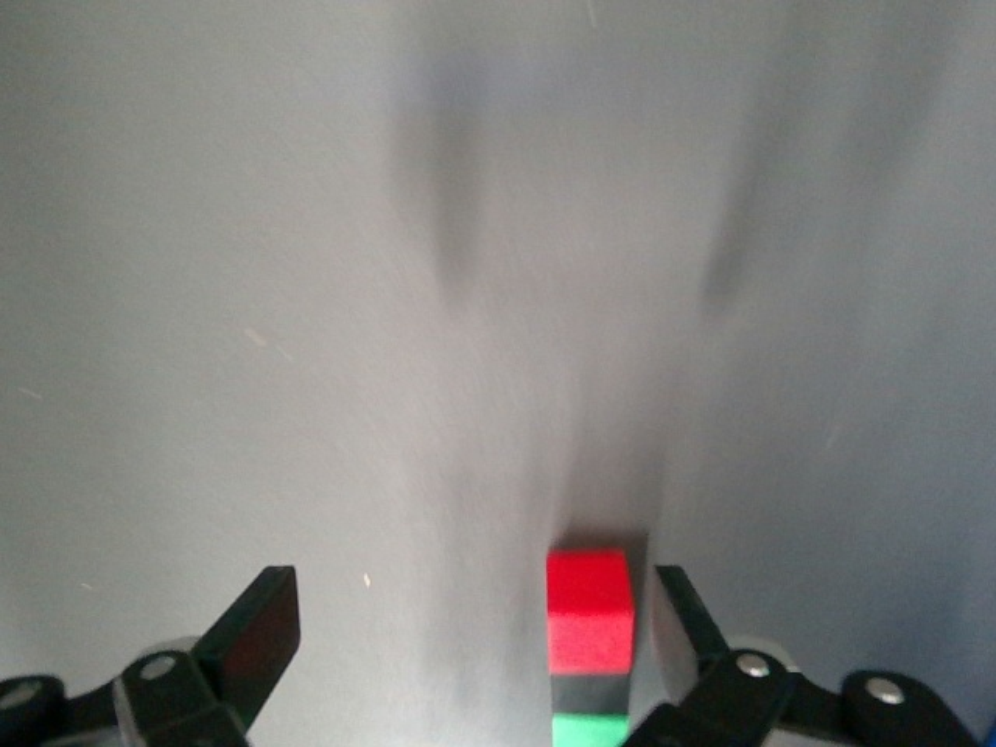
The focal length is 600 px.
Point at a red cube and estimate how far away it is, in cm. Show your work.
Position in the image: (589, 595)
Endpoints: (589, 551), (592, 673)
Span in pixels = sqrt((592 - 589)^2 + (673 - 551)^2) = 122 px
Actual span ≈ 5.0 cm
Depth = focal length * actual span / span in pixels = 600 * 5.0 / 122 = 24.6 cm
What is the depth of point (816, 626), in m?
0.284
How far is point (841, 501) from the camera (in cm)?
25.2
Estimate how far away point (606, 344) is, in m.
0.226
